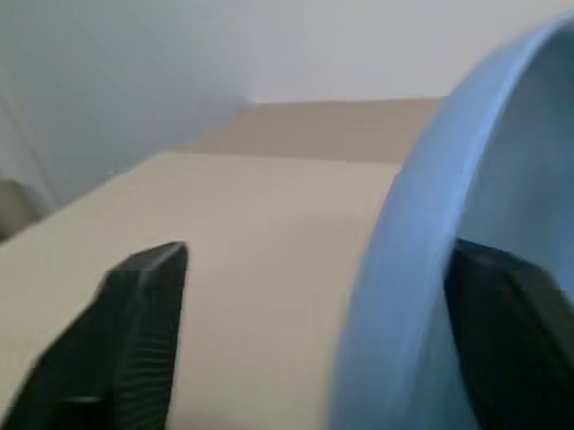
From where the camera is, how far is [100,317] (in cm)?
6.8

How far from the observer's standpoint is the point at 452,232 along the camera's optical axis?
3.19 inches

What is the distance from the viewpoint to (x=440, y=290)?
82mm

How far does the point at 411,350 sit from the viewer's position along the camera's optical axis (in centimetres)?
7.4

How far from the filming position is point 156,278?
77 millimetres

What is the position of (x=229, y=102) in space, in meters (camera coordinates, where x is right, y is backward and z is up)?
(-0.102, -0.845, 0.197)

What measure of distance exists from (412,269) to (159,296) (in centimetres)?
4.2

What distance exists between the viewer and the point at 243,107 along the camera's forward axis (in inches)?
32.89

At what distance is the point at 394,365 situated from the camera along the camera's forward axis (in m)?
0.075

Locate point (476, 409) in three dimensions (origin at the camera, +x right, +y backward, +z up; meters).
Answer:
(0.030, -0.077, -0.031)

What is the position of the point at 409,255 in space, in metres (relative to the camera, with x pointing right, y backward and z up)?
(0.021, -0.082, -0.007)

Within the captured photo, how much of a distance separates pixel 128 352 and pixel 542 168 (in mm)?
174

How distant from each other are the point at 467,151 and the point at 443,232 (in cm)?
1.6

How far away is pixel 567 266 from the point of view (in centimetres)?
19.7

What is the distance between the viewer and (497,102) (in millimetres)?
90
